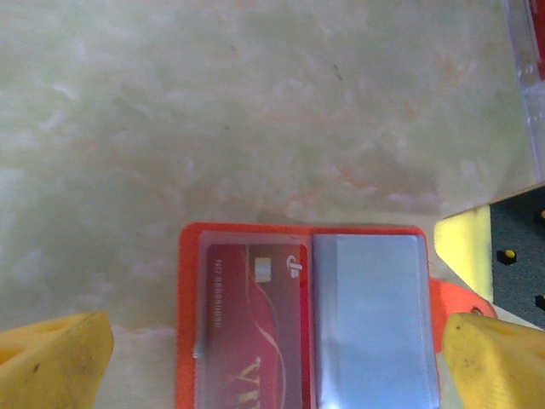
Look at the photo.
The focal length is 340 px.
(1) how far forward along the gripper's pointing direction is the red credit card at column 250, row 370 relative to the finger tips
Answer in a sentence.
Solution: Projected onto the approach axis, the distance from the fingertips to the red credit card at column 250, row 370 comes to 2.2 centimeters.
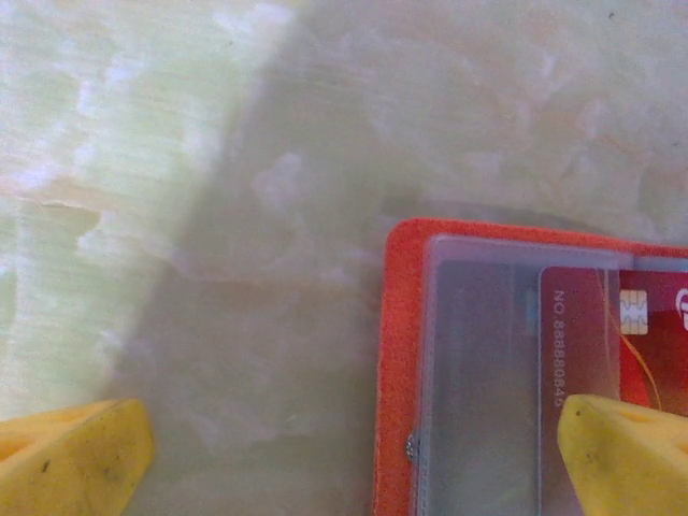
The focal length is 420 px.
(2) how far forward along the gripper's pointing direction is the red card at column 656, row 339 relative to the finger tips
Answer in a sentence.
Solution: Projected onto the approach axis, the distance from the fingertips to the red card at column 656, row 339 comes to 1.5 centimeters.
